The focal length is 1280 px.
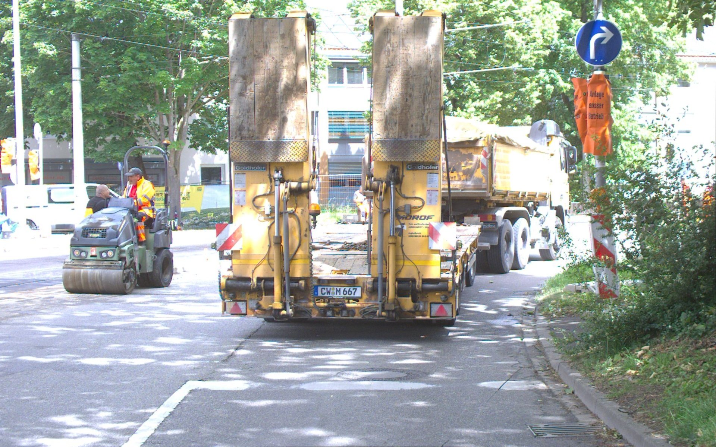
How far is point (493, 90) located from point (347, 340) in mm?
42358

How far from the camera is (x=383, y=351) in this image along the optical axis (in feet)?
43.4

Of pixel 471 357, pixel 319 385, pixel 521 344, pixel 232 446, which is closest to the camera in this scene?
pixel 232 446

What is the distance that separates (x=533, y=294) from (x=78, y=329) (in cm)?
829

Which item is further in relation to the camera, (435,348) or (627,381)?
(435,348)

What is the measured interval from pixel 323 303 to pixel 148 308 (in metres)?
5.07

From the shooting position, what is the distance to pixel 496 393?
10251 millimetres

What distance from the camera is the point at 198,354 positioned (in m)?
12.8

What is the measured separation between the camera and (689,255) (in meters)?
10.1

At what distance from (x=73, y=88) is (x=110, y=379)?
36029mm

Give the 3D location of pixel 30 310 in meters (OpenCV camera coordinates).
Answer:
(-4.33, 1.21, 17.06)

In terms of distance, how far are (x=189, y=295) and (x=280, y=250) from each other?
6.89 meters

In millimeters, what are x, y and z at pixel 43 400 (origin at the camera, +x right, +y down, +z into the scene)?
(-2398, 1387, 9813)

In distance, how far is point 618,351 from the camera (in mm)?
10414

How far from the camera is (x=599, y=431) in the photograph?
851 centimetres

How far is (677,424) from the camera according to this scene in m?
7.77

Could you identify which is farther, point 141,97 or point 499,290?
point 141,97

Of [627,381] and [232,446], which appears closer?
[232,446]

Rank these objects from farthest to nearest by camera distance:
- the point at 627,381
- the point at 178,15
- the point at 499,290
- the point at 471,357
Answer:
the point at 178,15
the point at 499,290
the point at 471,357
the point at 627,381

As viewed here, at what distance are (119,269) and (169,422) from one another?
11.0 meters

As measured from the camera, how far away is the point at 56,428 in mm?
8705

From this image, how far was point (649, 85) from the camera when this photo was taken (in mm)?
60130

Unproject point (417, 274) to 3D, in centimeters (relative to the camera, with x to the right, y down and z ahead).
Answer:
(63, 57, 1311)
